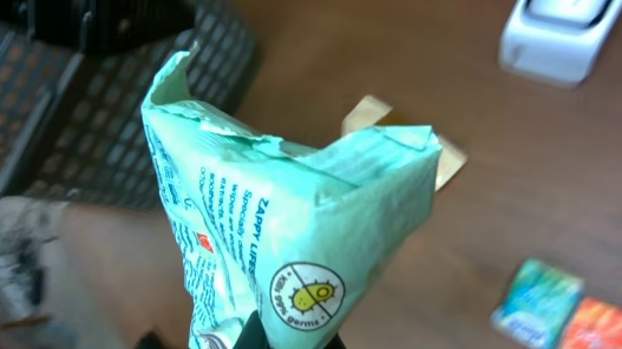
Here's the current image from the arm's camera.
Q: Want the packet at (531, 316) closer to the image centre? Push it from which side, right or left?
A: right
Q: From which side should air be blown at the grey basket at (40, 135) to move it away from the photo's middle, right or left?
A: right
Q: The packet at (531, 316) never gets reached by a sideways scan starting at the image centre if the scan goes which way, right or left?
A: left
